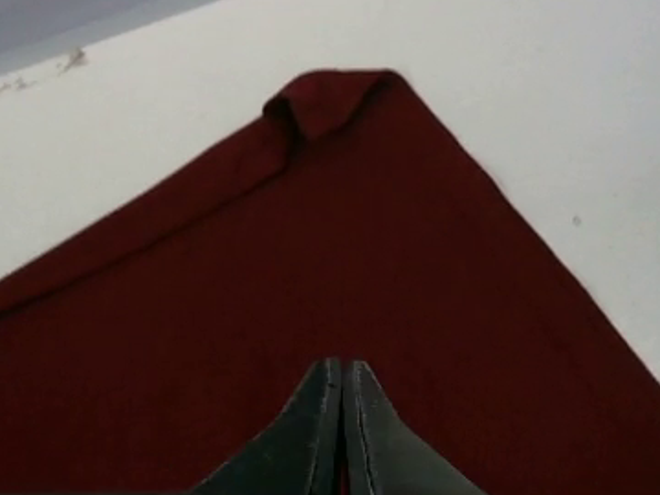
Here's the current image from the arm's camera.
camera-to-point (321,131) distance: 15.3 inches.
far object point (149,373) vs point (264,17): Point (264,17).
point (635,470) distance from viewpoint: 12.2 inches.
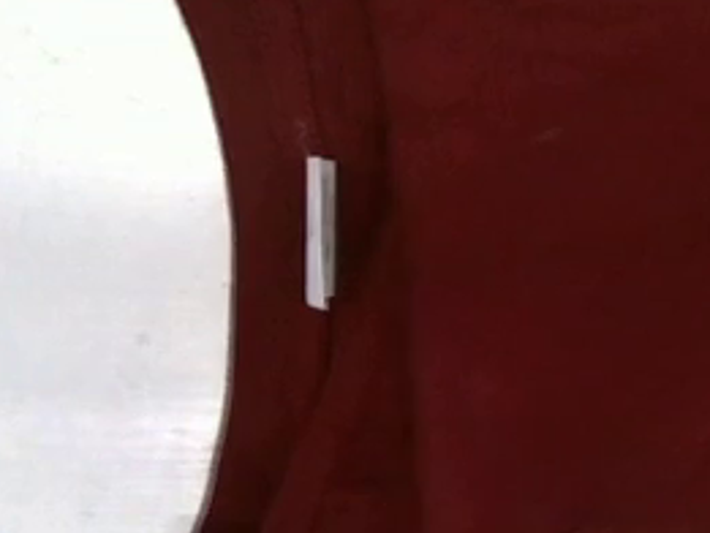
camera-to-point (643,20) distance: 9.1 inches.
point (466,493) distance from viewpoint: 9.7 inches.
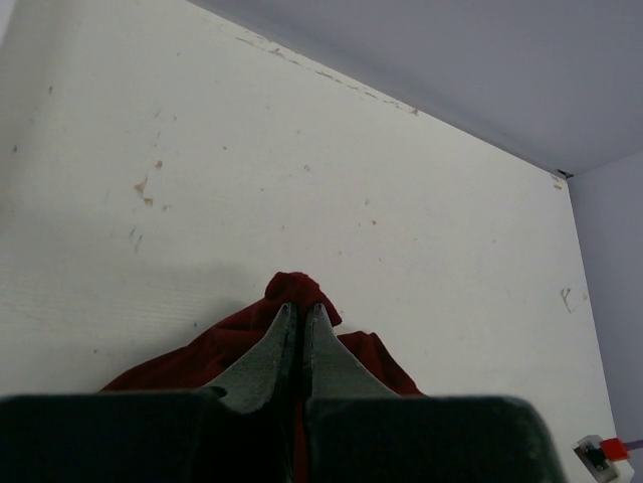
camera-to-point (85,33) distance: 14.2 inches.
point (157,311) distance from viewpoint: 13.1 inches.
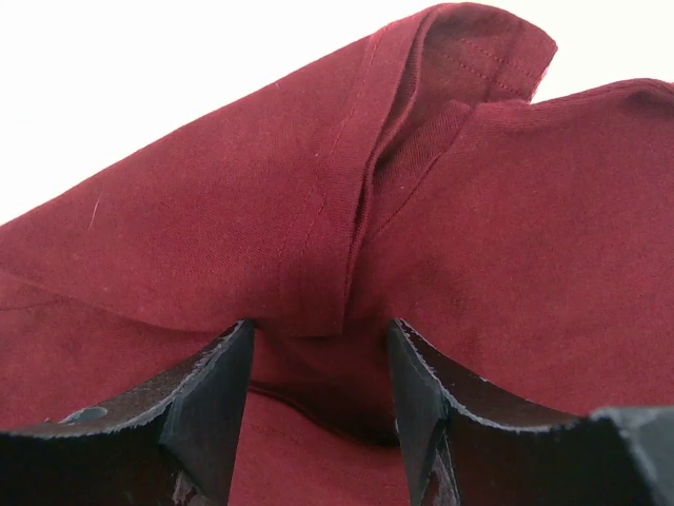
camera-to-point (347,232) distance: 5.3 inches.
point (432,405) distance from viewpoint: 3.2 inches.
